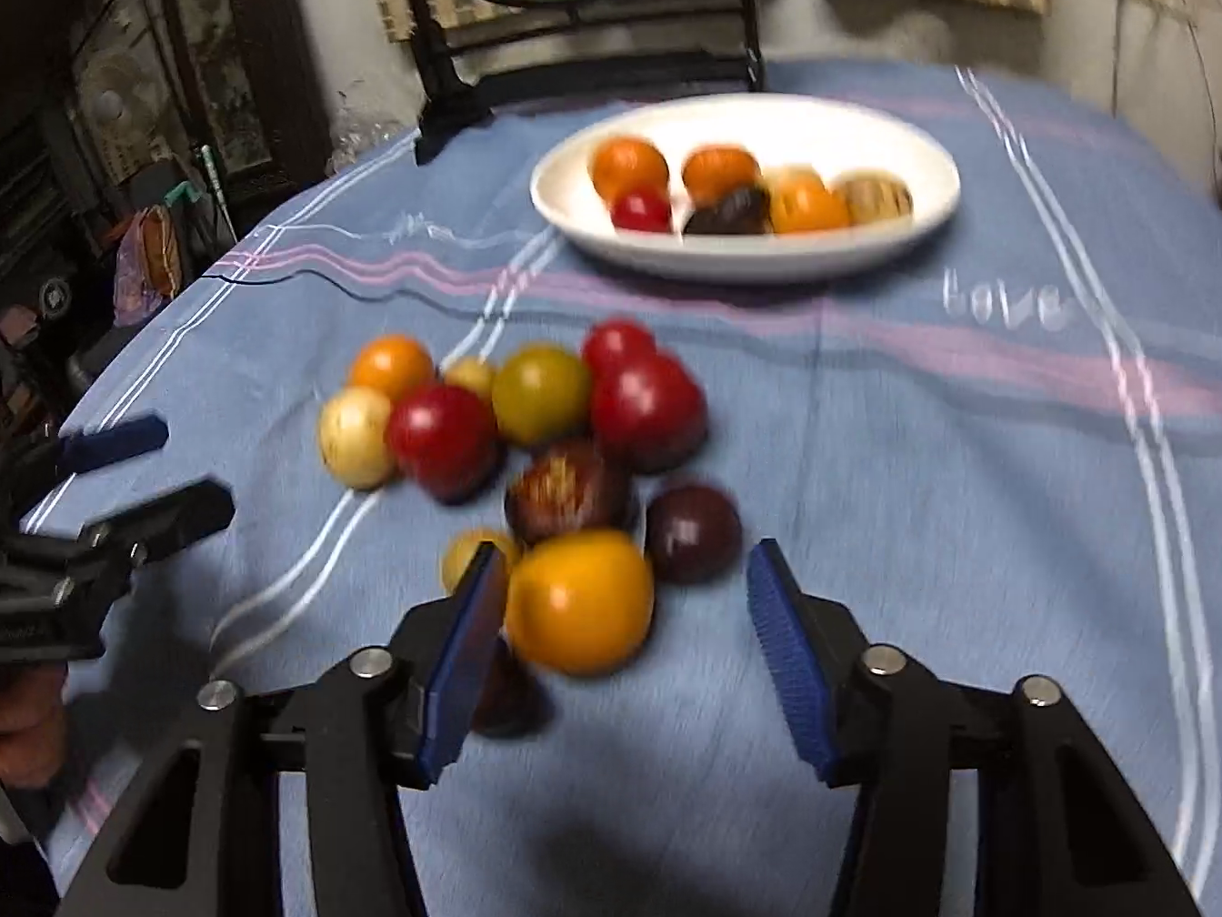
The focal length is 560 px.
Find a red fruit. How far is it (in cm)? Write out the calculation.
Position in the image: (649, 410)
Endpoints: (598, 440), (700, 389)
Span in pixels = √((700 − 598)² + (440 − 389)²) = 114 px
Physical span ≈ 3.7 cm
Depth = focal length × physical span / span in pixels = 560 × 3.7 / 114 = 18.2 cm
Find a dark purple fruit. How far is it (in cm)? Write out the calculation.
Position in the image: (695, 533)
Endpoints: (693, 483), (693, 582)
Span in pixels = 582 − 483 = 99 px
Physical span ≈ 2.9 cm
Depth = focal length × physical span / span in pixels = 560 × 2.9 / 99 = 16.4 cm
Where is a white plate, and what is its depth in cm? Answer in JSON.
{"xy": [786, 131], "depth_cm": 36.3}
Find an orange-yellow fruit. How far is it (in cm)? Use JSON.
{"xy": [625, 164], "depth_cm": 28.7}
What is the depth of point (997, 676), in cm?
11.5
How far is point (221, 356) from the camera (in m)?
0.309
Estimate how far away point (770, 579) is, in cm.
10.5
